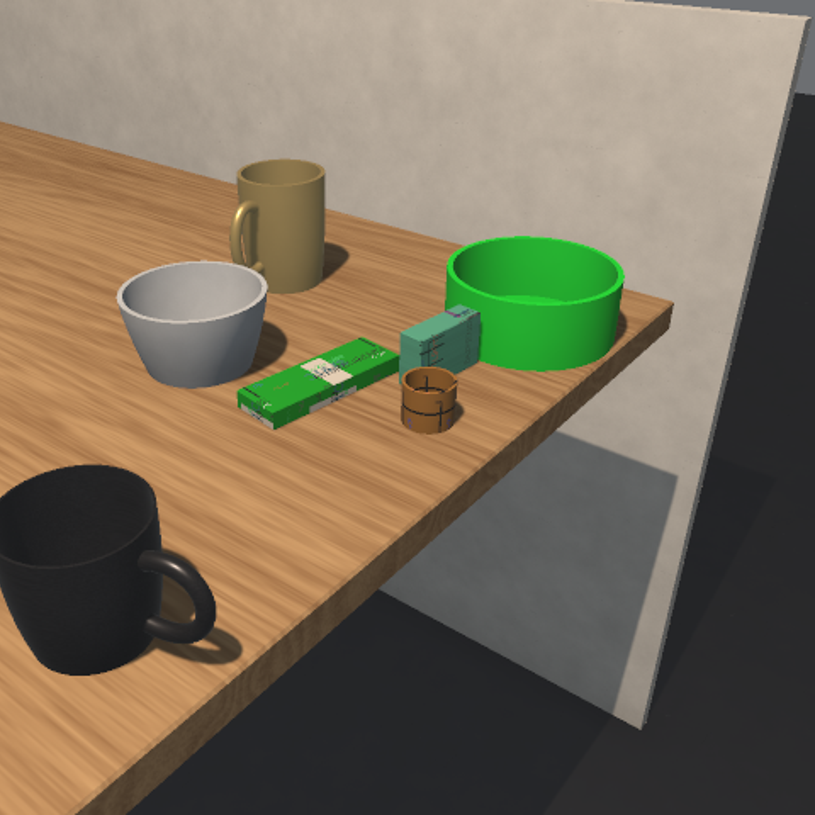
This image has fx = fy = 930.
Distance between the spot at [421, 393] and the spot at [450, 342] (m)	0.08
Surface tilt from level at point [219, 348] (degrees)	76
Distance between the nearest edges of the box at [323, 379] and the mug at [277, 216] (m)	0.13
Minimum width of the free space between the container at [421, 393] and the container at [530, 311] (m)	0.08
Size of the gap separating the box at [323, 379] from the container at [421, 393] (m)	0.04
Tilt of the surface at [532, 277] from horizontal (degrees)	90
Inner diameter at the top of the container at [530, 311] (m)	0.13
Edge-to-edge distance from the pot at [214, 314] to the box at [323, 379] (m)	0.03
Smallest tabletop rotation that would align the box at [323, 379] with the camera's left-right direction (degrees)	45
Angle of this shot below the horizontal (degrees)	31
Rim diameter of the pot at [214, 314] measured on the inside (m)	0.10
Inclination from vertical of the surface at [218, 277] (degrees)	9
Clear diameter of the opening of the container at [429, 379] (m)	0.03
